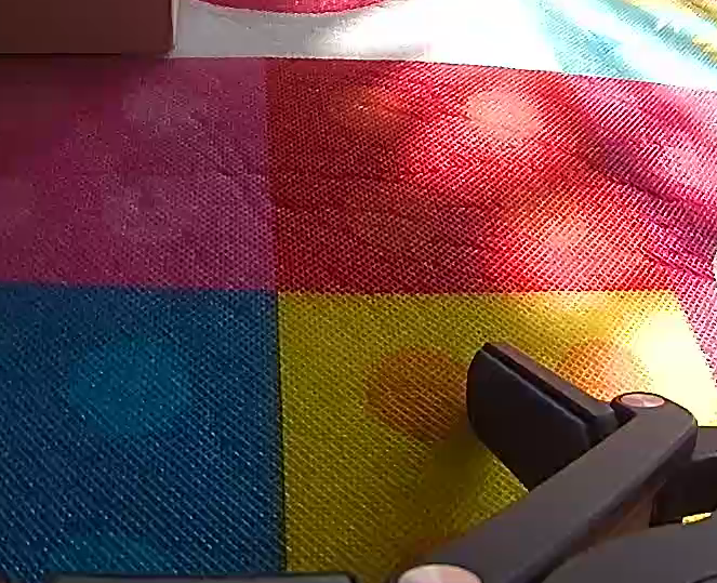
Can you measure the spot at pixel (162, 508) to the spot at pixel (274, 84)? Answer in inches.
The distance is about 5.5 in.
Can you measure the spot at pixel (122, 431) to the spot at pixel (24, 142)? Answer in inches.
The distance is about 3.8 in.
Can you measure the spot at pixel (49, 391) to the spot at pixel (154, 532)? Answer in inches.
The distance is about 1.5 in.
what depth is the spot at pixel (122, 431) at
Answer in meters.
Close to 0.148 m.
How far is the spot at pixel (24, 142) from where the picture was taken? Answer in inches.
It's 8.0 in away.
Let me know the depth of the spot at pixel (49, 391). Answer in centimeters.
About 15.1 cm.
